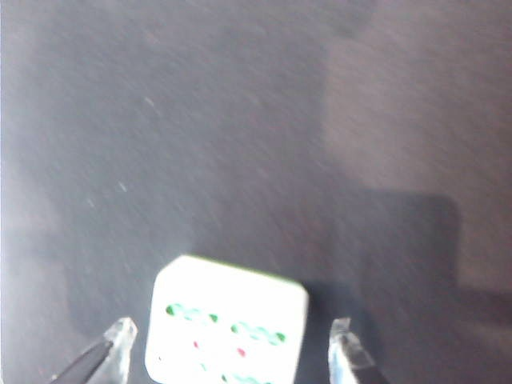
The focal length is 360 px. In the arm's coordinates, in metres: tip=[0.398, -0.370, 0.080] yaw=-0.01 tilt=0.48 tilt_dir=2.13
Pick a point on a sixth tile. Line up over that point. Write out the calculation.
Sixth tile: at (227, 324)
Spot straight below the gripper: (243, 317)
Error right in the picture ≈ -0.004 m
Error up in the picture ≈ -0.003 m
Picture right, in the arm's axes = (cos(yaw), sin(yaw)) = (cos(-0.01), sin(-0.01)) = (1.000, -0.010)
Picture up, in the arm's axes = (-sin(yaw), cos(yaw)) = (0.010, 1.000)
Move = error right × picture right + error up × picture up = -0.004 × (1.000, -0.010) + (-0.003) × (0.010, 1.000) = (-0.004, -0.003) m
Target = tip + move = (0.398, -0.370) + (-0.004, -0.003) = (0.394, -0.373) m
Length of the move = √((-0.004)² + (-0.003)²) = 0.005 m
Lined up before moving (within 0.02 m)? 0.005 < 0.02, so yes
